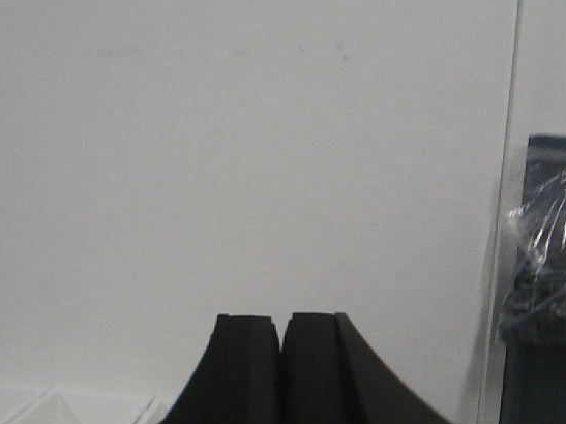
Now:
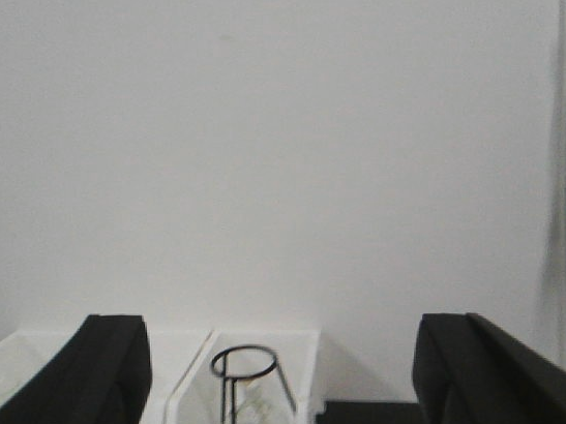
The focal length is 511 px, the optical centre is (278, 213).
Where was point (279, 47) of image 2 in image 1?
[265, 141]
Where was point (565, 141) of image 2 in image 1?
[497, 263]
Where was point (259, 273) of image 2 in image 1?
hidden
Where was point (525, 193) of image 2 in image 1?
[459, 303]
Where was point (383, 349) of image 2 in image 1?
out of view
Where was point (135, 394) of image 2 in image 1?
on the gripper
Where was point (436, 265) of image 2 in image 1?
hidden
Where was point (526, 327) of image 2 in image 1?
out of view
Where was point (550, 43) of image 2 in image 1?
[492, 179]
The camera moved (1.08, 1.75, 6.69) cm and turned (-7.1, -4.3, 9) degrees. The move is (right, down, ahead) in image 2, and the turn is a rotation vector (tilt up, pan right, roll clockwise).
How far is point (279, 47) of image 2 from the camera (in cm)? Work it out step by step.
Match in image 1: (265, 141)
Lens distortion: small
Corrected for the turn = (265, 141) rotated by (7.1, 4.3, -9) degrees = (287, 75)
Parallax in y = 75 - 47 = 28 px
Pixels from centre = 75 - 213 = -138 px
Depth = (focal length * move down - pixels from centre * move ahead) / parallax = (511 * 1.75 - (-138) * 6.69) / 28 = (894.25 - (-923.22)) / 28 = 1817.47 / 28 = 64.9 cm
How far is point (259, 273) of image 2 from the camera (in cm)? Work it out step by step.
Match in image 1: hidden, so can't triangulate
Estimated depth: about 73.1 cm
